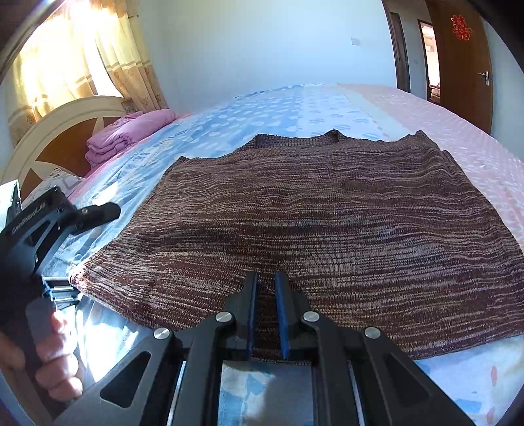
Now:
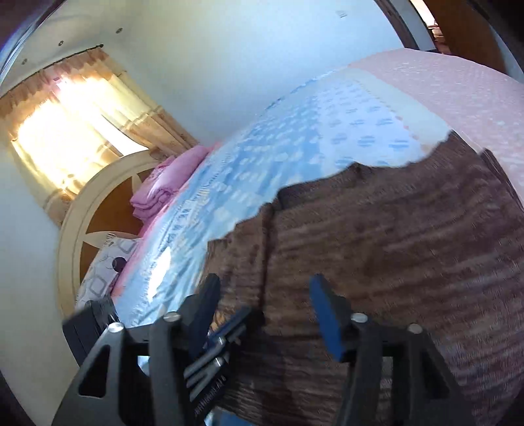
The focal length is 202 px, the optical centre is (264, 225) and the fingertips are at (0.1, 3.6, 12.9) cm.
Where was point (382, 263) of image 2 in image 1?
[356, 184]
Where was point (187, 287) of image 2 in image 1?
[131, 209]
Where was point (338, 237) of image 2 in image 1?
[314, 166]
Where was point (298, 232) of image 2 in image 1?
[274, 160]
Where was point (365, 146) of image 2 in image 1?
[341, 129]
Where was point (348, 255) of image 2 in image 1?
[324, 176]
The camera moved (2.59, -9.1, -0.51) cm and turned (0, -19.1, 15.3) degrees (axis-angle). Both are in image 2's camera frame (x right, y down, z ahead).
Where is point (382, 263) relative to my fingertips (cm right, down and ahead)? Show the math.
Same point in image 1: (356, 184)
Lens distortion: too large to triangulate
Depth by eye ≈ 13.4 cm
Right of the camera ≈ 9.1 cm
Down from the camera ≈ 3.0 cm
From the fingertips = (right, down, depth) - fingertips = (9.1, 3.0, 13.4) - (0.1, 3.6, 12.9) = (9.0, -0.6, 0.5) cm
Is that point where the fingertips would close? no
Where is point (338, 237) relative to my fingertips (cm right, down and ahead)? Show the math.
Same point in image 1: (314, 166)
Lens distortion: small
Corrected for the turn = (314, 166) rotated by (0, 19.1, -15.3) degrees = (373, 135)
Parallax in y = 135 - 237 = -102 px
Pixels from centre = 135 - 225 = -90 px
Depth = (focal length × move down - pixels from centre × move ahead) / parallax = (202 × (-9.1) - (-90) × (-0.51)) / (-102) = (-1838.2 - 45.9) / (-102) = -1884.1 / (-102) = 18.5 cm
Right of the camera ≈ 7.2 cm
Down from the camera ≈ 1.1 cm
From the fingertips = (right, down, depth) - fingertips = (7.2, 1.1, 18.5) - (0.1, 3.6, 12.9) = (7.1, -2.5, 5.6) cm
Is that point where the fingertips would close? no
